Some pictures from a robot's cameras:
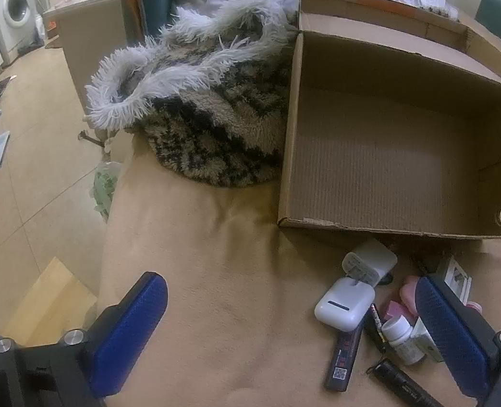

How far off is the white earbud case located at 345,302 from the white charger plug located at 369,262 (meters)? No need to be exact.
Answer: Estimated: 0.05 m.
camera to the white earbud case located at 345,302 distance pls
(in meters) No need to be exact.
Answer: It's roughly 0.24 m from the lens.
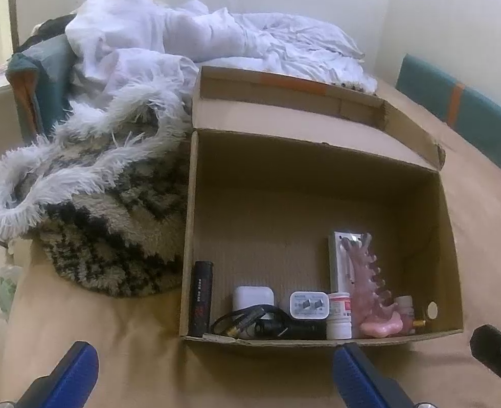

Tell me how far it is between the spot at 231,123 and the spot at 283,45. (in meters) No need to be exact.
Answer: Straight line: 1.04 m.
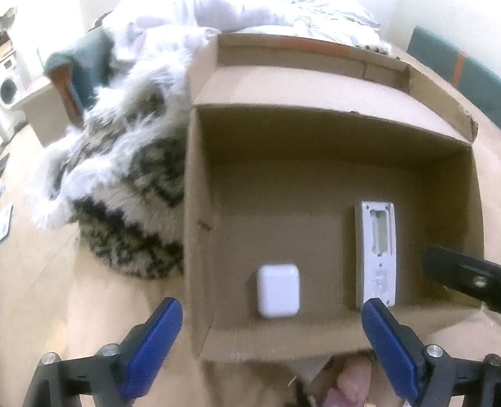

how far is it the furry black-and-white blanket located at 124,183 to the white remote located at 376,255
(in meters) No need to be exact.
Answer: 0.27 m or so.
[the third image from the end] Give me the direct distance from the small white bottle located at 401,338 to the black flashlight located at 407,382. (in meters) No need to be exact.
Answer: approx 0.04 m
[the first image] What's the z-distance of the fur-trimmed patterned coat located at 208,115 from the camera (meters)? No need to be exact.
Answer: Somewhere near 0.31 m.
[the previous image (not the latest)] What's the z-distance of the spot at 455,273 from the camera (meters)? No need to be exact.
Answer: It's 0.28 m away.
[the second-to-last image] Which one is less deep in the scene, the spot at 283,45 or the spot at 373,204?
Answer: Closer: the spot at 373,204
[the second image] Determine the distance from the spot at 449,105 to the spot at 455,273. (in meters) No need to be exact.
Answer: Approximately 1.24 m.
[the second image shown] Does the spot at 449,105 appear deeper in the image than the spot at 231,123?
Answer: Yes
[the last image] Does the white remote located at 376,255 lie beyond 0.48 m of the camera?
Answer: No
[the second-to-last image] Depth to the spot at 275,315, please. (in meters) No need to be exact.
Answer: Estimated at 0.29 m.
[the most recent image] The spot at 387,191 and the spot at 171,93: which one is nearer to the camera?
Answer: Should be the spot at 171,93.
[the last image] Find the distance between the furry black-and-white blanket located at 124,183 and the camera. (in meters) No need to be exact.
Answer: Looks like 0.23 m.
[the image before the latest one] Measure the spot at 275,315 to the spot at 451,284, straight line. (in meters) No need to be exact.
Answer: I get 0.19 m.
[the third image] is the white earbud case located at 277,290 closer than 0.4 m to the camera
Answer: Yes
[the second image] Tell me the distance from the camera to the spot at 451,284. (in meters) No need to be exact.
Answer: Looks like 0.28 m.
